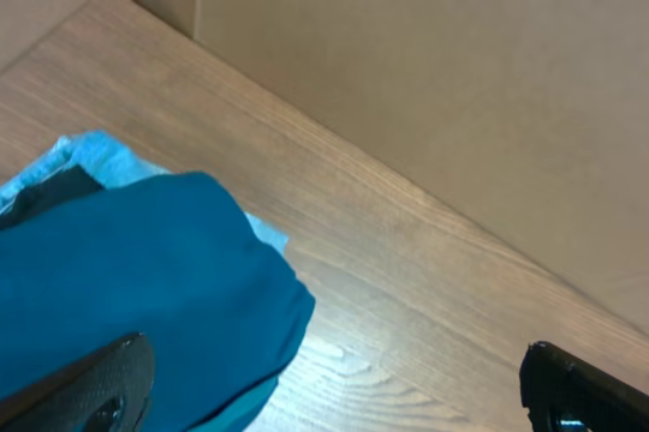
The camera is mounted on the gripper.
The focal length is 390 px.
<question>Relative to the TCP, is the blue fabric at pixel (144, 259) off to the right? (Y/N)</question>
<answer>N</answer>
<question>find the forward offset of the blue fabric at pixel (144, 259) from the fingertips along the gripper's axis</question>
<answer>14.8 centimetres</answer>
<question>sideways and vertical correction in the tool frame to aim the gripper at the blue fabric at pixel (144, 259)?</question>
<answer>12.9 centimetres to the left / 6.7 centimetres down</answer>
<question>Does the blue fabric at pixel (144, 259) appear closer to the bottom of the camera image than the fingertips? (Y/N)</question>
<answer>N</answer>
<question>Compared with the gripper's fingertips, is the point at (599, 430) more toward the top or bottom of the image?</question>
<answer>bottom</answer>
